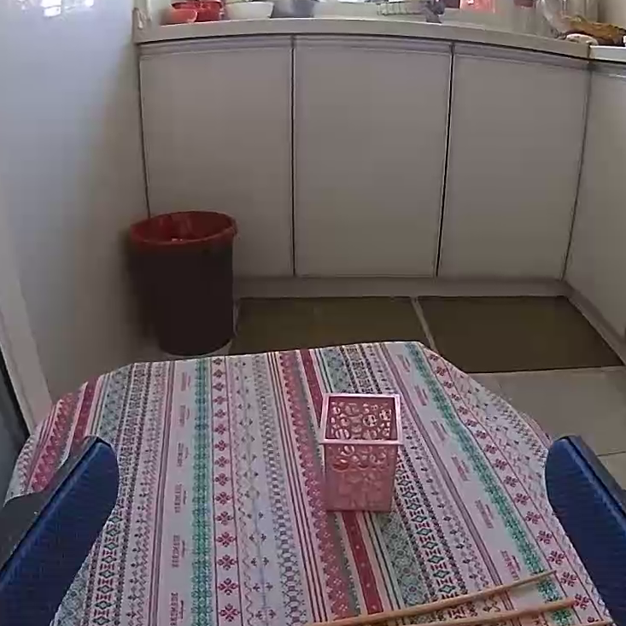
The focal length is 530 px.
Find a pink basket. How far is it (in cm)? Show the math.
Location: (360, 425)
Opposite edges: (360, 394), (360, 510)
Span in pixels = 510 - 394 = 116 px
Actual span ≈ 11.9 cm
Depth = focal length · actual span / span in pixels = 530 · 11.9 / 116 = 54.4 cm
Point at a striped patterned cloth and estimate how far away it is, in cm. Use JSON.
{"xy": [218, 552], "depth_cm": 45.5}
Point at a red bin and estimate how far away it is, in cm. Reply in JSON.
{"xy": [180, 252], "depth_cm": 111.9}
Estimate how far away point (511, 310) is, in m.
1.468
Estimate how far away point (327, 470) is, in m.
0.483
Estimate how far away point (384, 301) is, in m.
1.519
